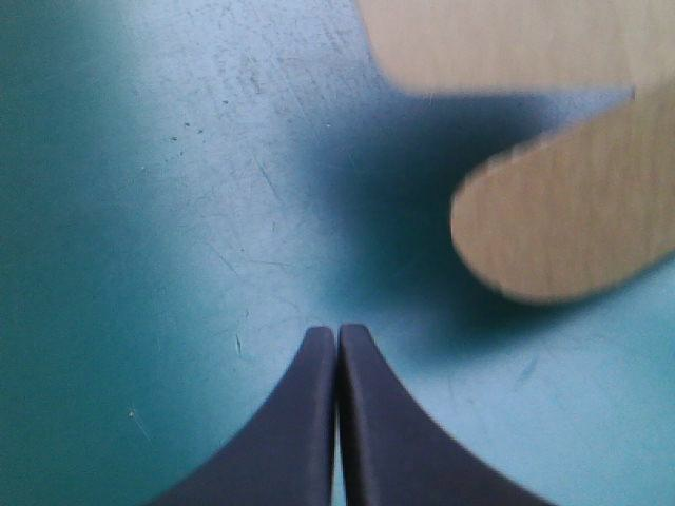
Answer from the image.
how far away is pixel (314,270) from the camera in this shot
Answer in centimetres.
28.6

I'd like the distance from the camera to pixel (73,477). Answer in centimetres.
23.0

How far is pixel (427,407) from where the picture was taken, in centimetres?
25.1

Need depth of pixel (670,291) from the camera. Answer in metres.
0.288

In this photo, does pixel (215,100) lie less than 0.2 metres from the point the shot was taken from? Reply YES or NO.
NO

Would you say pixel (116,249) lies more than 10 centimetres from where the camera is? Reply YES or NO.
YES

